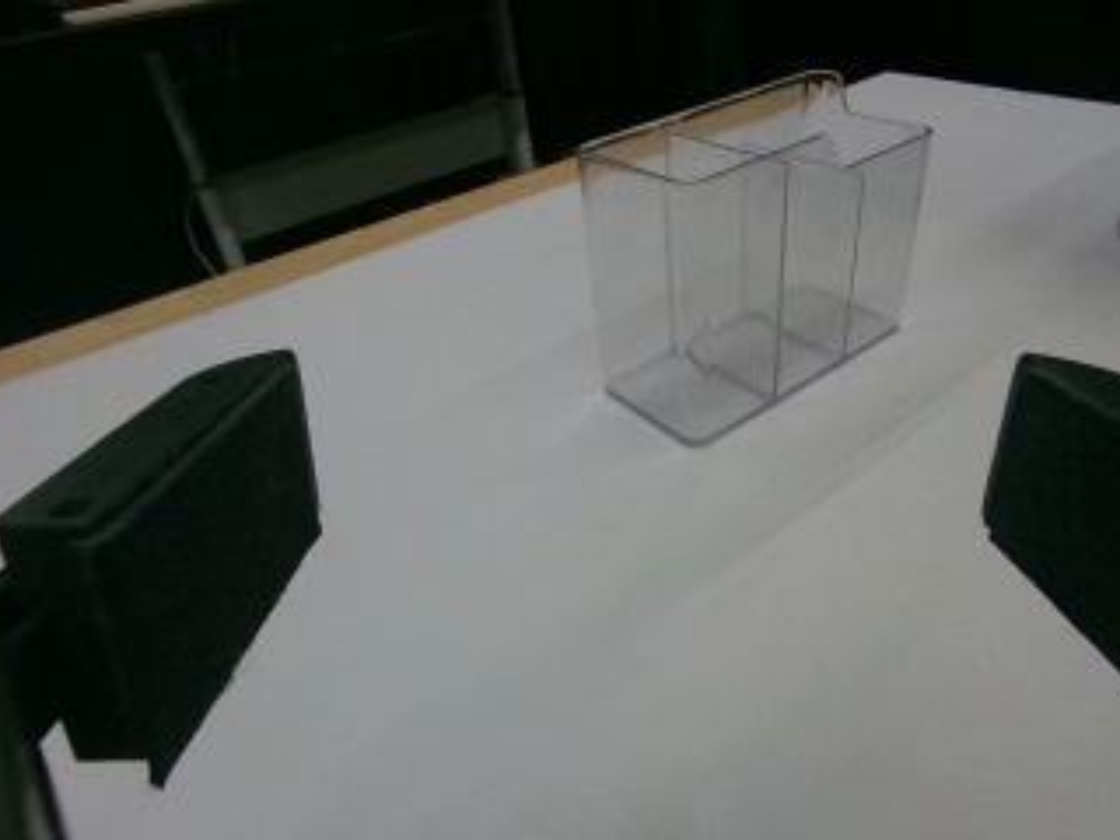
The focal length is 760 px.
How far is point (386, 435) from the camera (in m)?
0.319
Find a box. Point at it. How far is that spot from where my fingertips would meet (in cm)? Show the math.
Where the fingertips would meet: pixel (663, 433), depth ≈ 11.2 cm
Box: pixel (761, 246), depth ≈ 25.6 cm
Ahead = object depth - fingertip depth = 25.6 - 11.2 = 14.4 cm
Right of the fingertips ≈ 4.6 cm
Down from the fingertips ≈ -6.1 cm
Distance = sqrt(ahead^2 + right^2 + down^2) = sqrt(14.4^2 + 4.6^2 + (-6.1)^2) = 16.3 cm
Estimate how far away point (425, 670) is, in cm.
22.0
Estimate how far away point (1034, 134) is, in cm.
52.9
